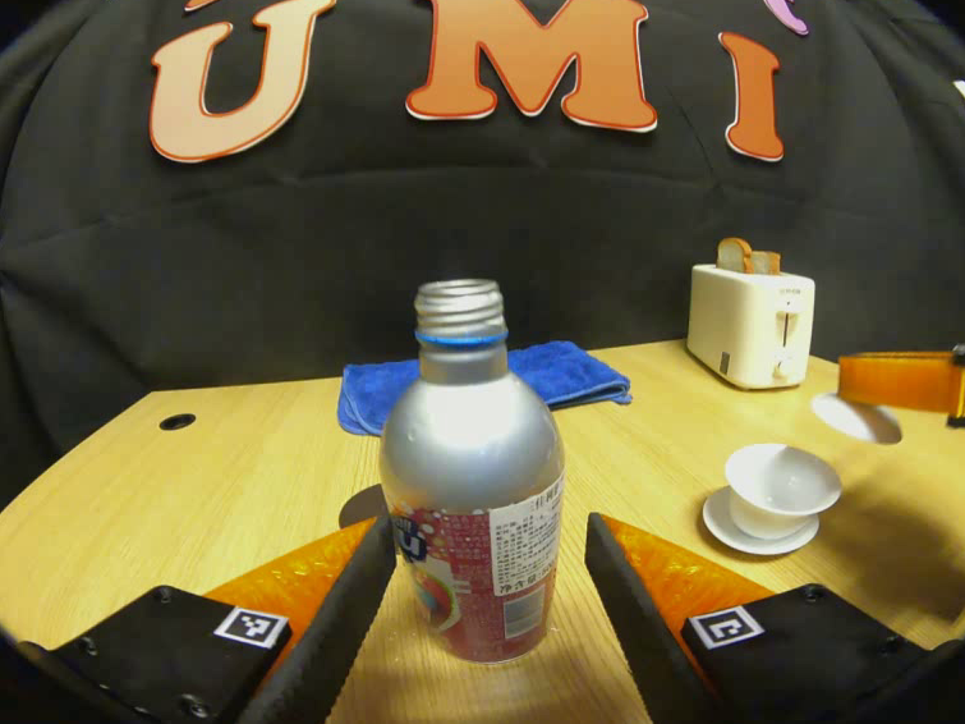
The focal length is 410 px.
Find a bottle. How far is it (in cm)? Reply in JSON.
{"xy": [468, 439], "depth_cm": 11.3}
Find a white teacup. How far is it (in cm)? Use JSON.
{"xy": [780, 490], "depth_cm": 22.1}
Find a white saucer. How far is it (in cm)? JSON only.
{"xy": [718, 518], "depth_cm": 22.7}
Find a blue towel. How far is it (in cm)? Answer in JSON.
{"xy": [570, 377], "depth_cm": 50.2}
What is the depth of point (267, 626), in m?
0.060
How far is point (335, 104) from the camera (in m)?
0.419
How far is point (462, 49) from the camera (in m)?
0.414
